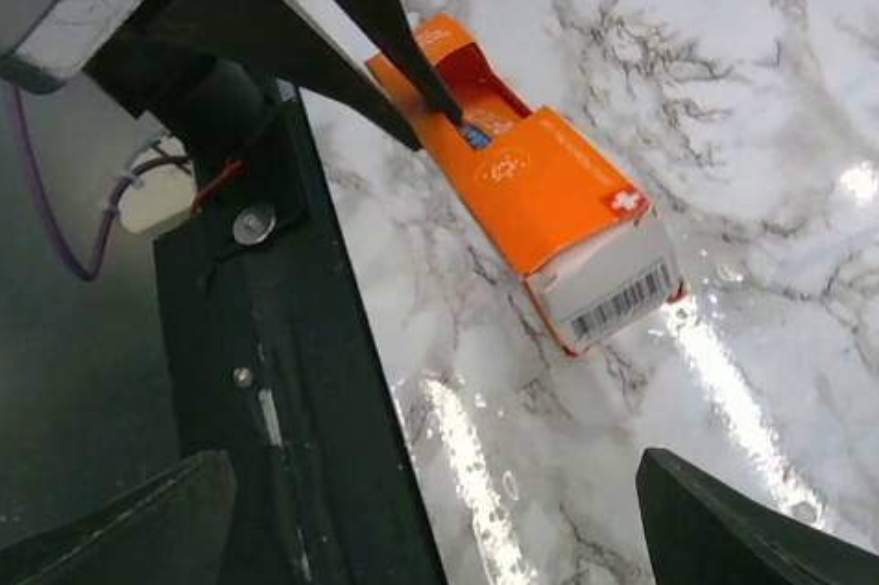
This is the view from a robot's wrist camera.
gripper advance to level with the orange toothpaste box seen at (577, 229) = 50 millimetres
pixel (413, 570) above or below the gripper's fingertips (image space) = Below
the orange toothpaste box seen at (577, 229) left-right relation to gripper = Right
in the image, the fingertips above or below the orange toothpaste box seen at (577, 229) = Below
